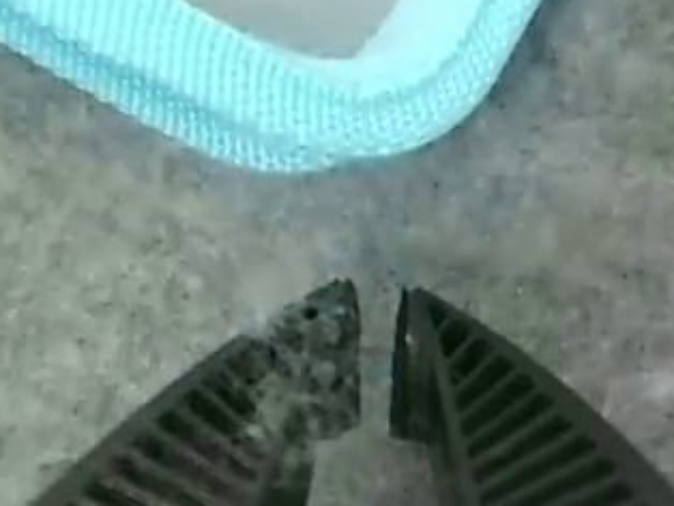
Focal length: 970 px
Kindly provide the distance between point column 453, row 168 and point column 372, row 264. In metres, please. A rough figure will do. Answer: 0.02
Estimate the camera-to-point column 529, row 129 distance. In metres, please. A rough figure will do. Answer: 0.14
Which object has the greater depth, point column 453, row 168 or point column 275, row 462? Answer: point column 453, row 168
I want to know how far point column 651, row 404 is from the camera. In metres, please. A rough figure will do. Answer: 0.14
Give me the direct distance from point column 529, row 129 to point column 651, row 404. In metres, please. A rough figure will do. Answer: 0.04
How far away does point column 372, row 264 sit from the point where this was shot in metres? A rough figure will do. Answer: 0.14
